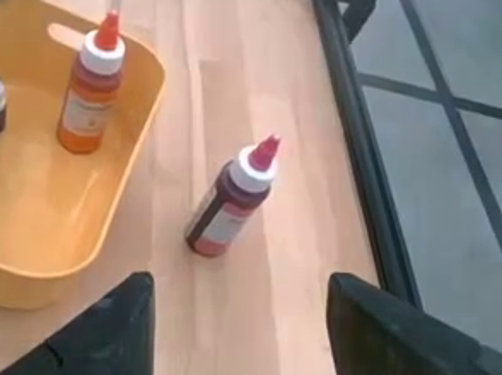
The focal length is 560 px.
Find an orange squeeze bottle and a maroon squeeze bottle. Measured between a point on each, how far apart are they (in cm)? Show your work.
Orange squeeze bottle: pixel (89, 82), depth ~ 36.9 cm
Maroon squeeze bottle: pixel (229, 200), depth ~ 36.2 cm
Offset in the image plane ~ 12.1 cm
Depth offset = 36.9 - 36.2 = 0.7 cm
Straight-line distance = sqrt(offset in the image plane**2 + depth offset**2) = sqrt(12.1**2 + 0.7**2) = 12.1 cm
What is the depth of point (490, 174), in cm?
201.2
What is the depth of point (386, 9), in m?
2.490
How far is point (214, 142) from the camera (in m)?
0.484
